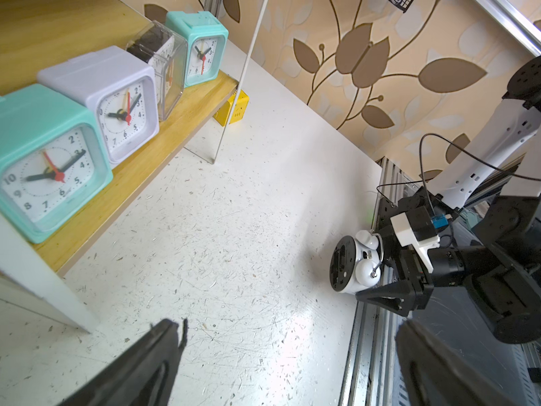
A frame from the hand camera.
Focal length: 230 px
Question: Report the point-to-point distance between point (470, 289) and point (487, 116). Measure in cm. Use a full sentence.
Answer: The direct distance between point (470, 289) and point (487, 116) works out to 54.6 centimeters.

Question: Report the point-to-point distance between point (510, 275) and point (511, 47). Measure in cm. Use a full sentence.
Answer: The direct distance between point (510, 275) and point (511, 47) works out to 54.9 centimeters.

Question: Report the point-to-point distance between point (493, 255) and point (482, 145). Measure in cm. Use a full sentence.
Answer: The direct distance between point (493, 255) and point (482, 145) works out to 21.2 centimeters.

Question: Tell me how far into the scene point (470, 289) sits, measured from the camera. Measure in cm. Use a full sentence.
Answer: Measured from the camera, point (470, 289) is 28.2 centimeters away.

Question: I'd like the distance from the camera to point (493, 255). Measure in cm. Use a full sentence.
Answer: The range from the camera to point (493, 255) is 28.9 centimeters.

Question: How far does point (224, 371) lie from the point of view of this shot? Measure in cm. Use a full sentence.
Answer: Looking through the camera, point (224, 371) is about 28.4 centimeters away.

